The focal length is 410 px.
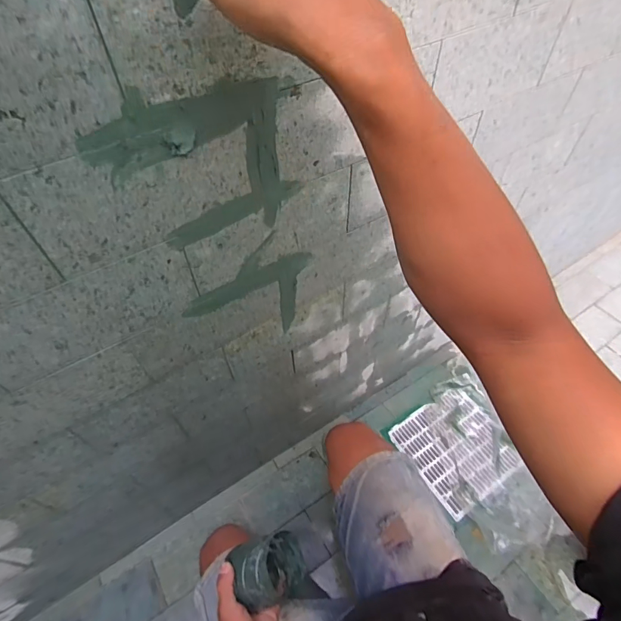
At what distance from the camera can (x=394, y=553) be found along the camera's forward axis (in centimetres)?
58.2

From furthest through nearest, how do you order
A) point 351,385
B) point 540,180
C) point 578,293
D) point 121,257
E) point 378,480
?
point 578,293, point 351,385, point 540,180, point 378,480, point 121,257

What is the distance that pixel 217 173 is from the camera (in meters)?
0.360

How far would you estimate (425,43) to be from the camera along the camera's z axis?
38.8 cm

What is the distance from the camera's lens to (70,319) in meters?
0.378

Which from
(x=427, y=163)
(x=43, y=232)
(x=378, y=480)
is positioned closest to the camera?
(x=427, y=163)

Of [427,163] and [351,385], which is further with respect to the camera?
[351,385]

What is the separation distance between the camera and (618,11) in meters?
0.522

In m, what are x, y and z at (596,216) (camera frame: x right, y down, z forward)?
(0.749, -0.246, 1.072)

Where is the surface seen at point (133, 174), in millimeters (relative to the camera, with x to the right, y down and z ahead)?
(-139, -106, 320)

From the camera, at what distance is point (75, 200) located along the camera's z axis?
30.9 cm

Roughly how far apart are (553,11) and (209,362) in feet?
1.907

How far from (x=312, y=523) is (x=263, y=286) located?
593mm

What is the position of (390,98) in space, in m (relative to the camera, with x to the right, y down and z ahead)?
(0.039, -0.103, 0.200)

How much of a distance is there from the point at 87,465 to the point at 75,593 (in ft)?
1.431

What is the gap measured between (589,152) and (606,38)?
0.282m

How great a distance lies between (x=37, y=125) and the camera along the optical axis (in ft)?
0.864

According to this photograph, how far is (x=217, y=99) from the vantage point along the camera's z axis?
12.43 inches

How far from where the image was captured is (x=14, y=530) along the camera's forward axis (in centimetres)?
56.6

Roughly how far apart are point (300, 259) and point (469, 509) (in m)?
0.680

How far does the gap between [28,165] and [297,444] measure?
2.692 ft

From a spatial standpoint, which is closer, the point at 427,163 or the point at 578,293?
the point at 427,163

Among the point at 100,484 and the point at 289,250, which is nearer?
the point at 289,250
